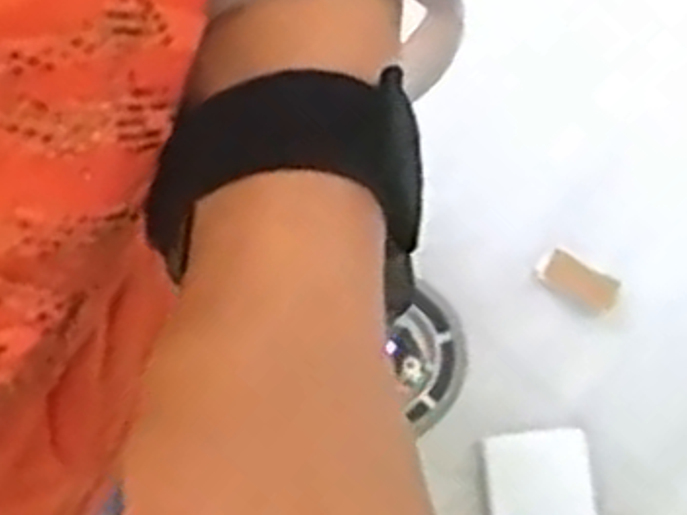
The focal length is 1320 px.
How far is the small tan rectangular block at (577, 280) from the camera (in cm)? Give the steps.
Opposite edges: (539, 260), (615, 303)
True size: about 3.4 cm
Apparent size = sqrt((615 - 539)^2 + (303 - 260)^2) = 87 px
Depth = focal length * true size / apparent size = 1320 * 3.4 / 87 = 51.6 cm
